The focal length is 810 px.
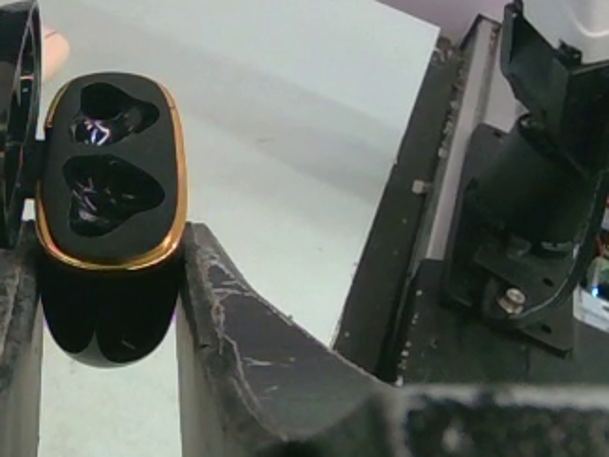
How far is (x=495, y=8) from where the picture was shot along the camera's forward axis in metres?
0.776

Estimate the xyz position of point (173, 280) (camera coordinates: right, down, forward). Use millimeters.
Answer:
(-20, 8, 122)

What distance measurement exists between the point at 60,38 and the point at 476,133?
0.297m

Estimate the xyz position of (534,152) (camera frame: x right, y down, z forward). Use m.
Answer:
(0.123, -0.043, 0.478)

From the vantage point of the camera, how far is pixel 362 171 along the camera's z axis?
1.750ft

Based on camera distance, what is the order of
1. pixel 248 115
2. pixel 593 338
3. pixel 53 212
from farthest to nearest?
pixel 248 115
pixel 593 338
pixel 53 212

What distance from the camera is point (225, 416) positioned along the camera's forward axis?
0.078 meters

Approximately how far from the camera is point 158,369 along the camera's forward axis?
1.174ft

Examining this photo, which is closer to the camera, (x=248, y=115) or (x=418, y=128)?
(x=248, y=115)

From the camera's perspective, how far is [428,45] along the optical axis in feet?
2.335

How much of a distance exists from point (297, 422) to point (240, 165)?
426 millimetres

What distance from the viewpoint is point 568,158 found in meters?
0.453

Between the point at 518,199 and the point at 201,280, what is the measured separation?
1.311 feet

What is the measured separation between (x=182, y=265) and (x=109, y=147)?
22mm

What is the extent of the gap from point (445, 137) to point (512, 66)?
0.150m

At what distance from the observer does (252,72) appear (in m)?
0.578

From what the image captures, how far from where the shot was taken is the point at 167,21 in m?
0.587

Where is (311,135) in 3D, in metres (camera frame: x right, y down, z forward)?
(0.003, -0.062, 0.544)

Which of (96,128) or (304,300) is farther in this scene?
(304,300)

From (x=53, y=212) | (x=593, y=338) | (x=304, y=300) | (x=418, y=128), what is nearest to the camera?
(x=53, y=212)

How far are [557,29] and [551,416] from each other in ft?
1.325

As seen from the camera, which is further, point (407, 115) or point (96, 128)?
point (407, 115)

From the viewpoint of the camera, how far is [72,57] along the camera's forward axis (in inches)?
20.03
